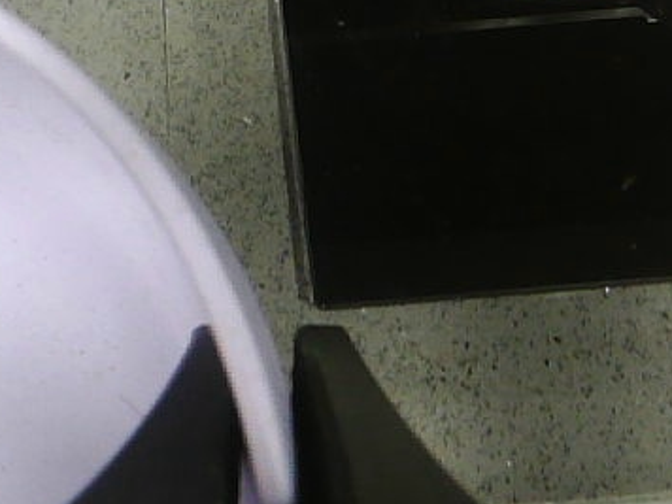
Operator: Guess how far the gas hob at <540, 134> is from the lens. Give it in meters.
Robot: Approx. 0.435 meters
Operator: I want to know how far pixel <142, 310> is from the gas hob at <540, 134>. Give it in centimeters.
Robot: Approx. 33.3 centimeters
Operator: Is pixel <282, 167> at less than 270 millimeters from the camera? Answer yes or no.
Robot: No
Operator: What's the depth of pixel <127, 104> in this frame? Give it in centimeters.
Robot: Approx. 43.5 centimeters
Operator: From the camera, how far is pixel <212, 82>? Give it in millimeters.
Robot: Approx. 444 millimeters
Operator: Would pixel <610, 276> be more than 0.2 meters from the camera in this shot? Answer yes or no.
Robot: Yes
